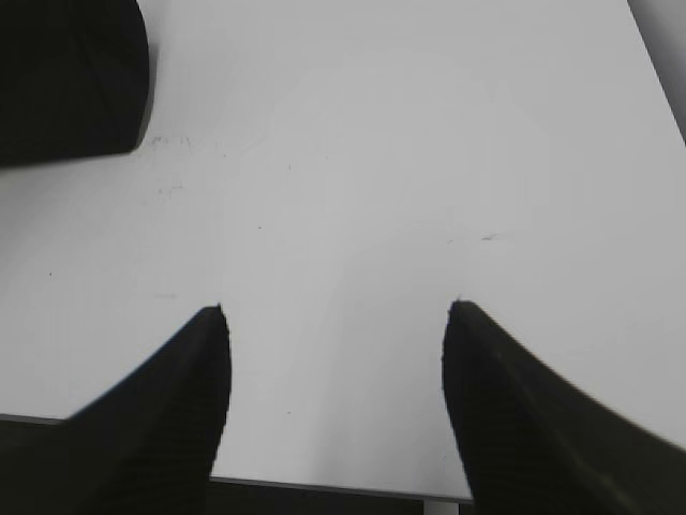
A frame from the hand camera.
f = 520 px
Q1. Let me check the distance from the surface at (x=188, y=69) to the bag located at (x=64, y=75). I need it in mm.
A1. 134 mm.

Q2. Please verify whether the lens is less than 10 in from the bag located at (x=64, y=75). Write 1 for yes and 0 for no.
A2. 0

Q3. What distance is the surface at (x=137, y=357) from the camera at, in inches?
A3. 13.2 in.

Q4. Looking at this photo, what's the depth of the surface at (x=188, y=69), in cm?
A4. 50.1 cm.

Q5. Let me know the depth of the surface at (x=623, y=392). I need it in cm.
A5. 31.9 cm.

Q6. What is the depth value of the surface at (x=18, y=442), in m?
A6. 0.312 m.

